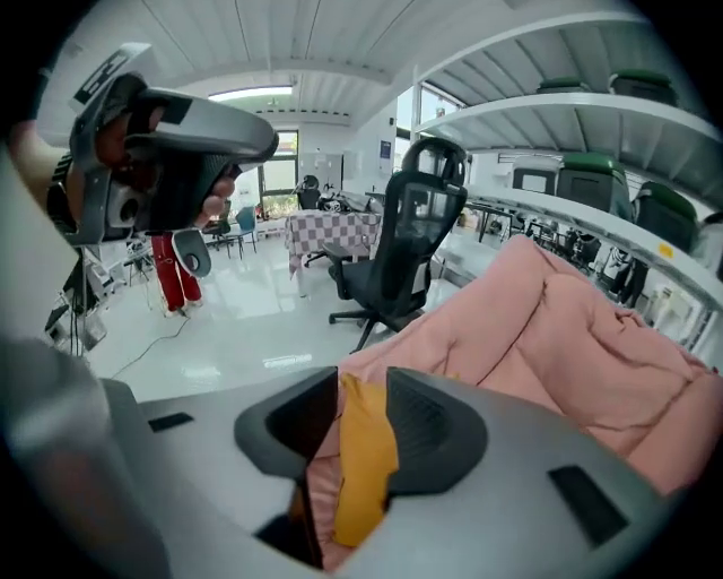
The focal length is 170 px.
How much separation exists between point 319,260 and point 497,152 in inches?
91.58

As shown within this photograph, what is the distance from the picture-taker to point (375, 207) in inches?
61.21

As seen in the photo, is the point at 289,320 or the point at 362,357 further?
the point at 289,320

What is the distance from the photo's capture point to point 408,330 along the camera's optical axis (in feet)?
1.100

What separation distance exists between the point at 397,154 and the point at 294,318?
4671 millimetres

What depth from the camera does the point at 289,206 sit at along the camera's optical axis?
3860mm

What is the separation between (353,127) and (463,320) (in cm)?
469.9

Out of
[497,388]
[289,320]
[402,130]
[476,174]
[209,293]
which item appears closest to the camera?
[497,388]

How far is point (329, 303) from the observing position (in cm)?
152.5

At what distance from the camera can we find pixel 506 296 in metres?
0.280

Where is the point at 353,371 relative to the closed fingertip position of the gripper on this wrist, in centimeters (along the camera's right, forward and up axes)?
(-1.1, 20.3, -11.9)

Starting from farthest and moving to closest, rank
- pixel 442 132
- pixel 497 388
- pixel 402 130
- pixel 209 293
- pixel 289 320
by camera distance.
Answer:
pixel 402 130, pixel 209 293, pixel 289 320, pixel 442 132, pixel 497 388

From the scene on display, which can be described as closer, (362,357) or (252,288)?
(362,357)

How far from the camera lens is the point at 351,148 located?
11.123 ft

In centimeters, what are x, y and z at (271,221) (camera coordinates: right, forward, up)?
(-209.7, 352.9, 143.6)

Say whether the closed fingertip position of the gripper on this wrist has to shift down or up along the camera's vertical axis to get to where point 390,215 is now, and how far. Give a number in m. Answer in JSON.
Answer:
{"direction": "up", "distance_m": 0.289}

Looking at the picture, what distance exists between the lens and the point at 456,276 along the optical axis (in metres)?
1.519

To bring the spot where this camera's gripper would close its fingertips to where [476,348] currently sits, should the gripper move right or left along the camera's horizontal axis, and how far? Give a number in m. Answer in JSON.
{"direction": "right", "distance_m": 0.235}

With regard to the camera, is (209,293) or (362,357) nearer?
(362,357)

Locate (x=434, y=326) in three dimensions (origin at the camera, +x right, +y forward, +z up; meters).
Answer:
(0.143, 0.316, -0.085)

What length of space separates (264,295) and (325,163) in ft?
10.045

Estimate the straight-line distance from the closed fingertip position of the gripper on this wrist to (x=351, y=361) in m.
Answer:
0.251

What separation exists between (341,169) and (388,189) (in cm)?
364.2

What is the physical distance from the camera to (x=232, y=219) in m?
3.123

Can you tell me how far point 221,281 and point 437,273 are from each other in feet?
8.494

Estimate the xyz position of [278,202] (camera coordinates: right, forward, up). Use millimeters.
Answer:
(-2072, 3721, 1981)

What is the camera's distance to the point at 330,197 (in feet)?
4.823
